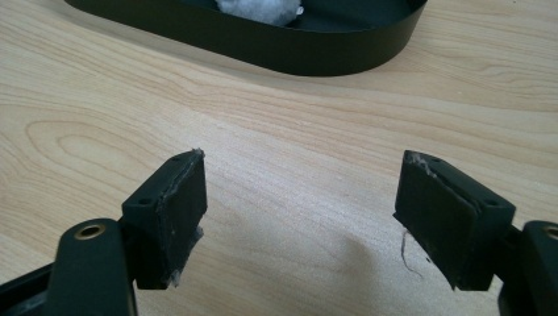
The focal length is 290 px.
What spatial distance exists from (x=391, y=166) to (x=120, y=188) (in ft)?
0.418

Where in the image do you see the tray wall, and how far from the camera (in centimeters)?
(316, 53), 15.8 centimeters

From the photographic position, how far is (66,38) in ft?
0.617

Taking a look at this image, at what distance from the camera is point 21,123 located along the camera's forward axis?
0.488ft

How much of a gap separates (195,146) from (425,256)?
0.374 feet

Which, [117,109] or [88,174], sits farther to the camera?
[117,109]

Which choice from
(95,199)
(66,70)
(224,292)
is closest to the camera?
(224,292)

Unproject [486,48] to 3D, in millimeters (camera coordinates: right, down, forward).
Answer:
(142, -76, 193)

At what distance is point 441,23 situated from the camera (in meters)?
0.208

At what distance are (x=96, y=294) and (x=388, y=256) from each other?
0.102 metres

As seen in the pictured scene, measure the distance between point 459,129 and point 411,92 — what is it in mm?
33

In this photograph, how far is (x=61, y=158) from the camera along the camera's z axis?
0.451ft

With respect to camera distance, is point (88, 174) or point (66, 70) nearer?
point (88, 174)

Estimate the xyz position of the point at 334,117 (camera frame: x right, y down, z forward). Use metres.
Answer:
(0.031, -0.022, 0.155)

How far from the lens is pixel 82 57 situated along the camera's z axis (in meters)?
0.178

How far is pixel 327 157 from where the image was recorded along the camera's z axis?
5.53 inches

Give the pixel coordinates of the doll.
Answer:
(259, 11)

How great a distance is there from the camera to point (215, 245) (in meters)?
0.115

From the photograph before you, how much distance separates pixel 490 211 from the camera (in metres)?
0.064
